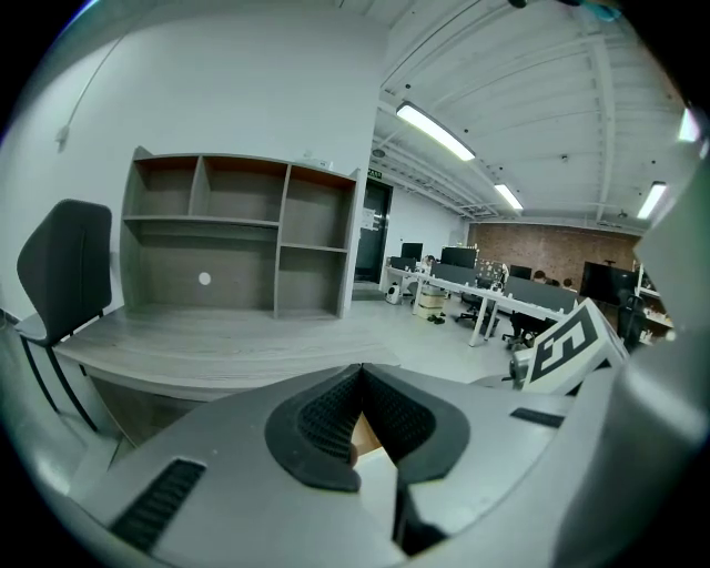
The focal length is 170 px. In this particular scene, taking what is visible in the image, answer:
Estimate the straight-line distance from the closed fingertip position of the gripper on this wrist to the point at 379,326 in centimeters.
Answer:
232.1

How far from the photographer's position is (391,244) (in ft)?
12.380

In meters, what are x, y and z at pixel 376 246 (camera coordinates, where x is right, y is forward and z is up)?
(0.485, 3.803, 0.827)

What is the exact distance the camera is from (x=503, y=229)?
3639 millimetres

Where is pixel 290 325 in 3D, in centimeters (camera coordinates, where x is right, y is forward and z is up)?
(-22.9, 55.3, -15.1)

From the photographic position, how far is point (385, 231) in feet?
12.128

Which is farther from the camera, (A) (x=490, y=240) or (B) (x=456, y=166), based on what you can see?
(A) (x=490, y=240)

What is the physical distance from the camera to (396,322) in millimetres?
2553

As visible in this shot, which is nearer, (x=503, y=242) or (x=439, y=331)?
(x=439, y=331)

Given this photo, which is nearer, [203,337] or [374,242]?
[203,337]

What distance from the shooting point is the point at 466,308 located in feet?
12.146

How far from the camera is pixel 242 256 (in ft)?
1.941

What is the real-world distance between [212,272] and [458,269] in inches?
103.93

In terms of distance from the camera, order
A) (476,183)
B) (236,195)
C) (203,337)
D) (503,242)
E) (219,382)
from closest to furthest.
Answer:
(219,382), (203,337), (236,195), (476,183), (503,242)

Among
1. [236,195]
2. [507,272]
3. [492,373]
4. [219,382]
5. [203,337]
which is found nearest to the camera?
[219,382]

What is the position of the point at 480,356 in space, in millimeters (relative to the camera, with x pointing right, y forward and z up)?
(1510, 1647, -898)

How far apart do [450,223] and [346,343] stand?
16.586 feet

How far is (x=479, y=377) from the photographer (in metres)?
1.282

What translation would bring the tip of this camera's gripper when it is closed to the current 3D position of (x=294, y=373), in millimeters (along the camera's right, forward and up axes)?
(-144, 224, -149)

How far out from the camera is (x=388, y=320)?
8.509 ft

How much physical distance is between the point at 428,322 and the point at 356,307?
1284mm

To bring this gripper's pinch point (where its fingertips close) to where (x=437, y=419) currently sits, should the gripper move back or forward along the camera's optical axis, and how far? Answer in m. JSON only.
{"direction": "back", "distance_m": 0.065}

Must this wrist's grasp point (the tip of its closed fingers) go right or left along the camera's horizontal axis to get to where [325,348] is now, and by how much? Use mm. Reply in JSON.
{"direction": "left", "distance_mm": 93}

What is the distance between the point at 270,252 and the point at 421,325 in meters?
2.451

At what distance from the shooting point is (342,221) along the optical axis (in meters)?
0.695

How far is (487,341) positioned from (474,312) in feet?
2.901

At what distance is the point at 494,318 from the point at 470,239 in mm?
3452
